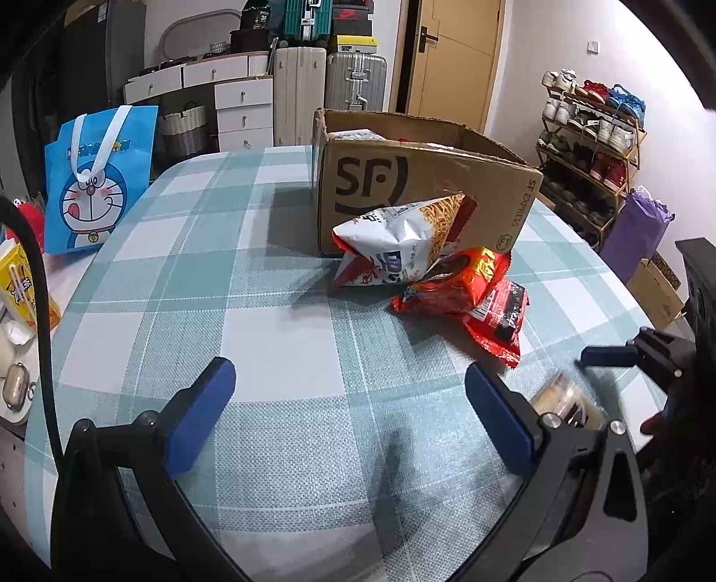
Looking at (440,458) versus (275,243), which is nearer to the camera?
(440,458)

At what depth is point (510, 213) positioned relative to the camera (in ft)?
0.875

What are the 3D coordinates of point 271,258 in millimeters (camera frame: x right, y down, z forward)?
(-82, -24, 282)

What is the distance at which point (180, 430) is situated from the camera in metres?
0.061

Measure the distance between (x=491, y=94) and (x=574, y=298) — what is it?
3.284 metres

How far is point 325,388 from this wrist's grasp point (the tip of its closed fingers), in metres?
0.069

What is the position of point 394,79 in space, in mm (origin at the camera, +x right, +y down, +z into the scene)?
(450, -2035, 2199)

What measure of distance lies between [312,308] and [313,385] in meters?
0.073

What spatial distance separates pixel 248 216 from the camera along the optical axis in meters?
0.342

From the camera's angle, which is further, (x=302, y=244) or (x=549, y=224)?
(x=549, y=224)

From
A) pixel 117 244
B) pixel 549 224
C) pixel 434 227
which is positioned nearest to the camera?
pixel 434 227

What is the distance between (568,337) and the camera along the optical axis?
0.739 feet

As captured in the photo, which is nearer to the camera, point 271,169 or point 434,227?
point 434,227

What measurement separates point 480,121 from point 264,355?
3.455 m

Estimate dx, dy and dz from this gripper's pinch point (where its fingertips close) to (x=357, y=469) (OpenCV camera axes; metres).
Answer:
(0.005, 0.082, 0.012)

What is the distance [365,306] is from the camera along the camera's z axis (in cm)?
24.2

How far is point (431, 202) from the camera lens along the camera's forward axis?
8.28 inches

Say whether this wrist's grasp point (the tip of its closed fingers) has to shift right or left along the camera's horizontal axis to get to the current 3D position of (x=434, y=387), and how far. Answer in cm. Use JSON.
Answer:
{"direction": "right", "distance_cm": 6.3}

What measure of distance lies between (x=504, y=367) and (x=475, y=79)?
10.746 feet

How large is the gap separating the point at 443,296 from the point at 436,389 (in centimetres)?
7.1

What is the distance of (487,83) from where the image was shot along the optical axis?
2.233 metres

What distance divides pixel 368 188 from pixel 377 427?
192mm

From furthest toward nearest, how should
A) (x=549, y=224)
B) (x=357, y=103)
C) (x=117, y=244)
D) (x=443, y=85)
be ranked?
(x=443, y=85)
(x=357, y=103)
(x=549, y=224)
(x=117, y=244)

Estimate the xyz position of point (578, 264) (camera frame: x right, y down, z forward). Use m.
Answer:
(0.366, -0.028, 0.329)

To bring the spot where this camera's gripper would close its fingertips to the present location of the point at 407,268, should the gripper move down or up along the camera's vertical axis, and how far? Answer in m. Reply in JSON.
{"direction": "up", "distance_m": 0.045}

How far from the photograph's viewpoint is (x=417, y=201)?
9.68 inches

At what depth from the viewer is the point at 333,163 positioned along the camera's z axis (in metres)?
0.214
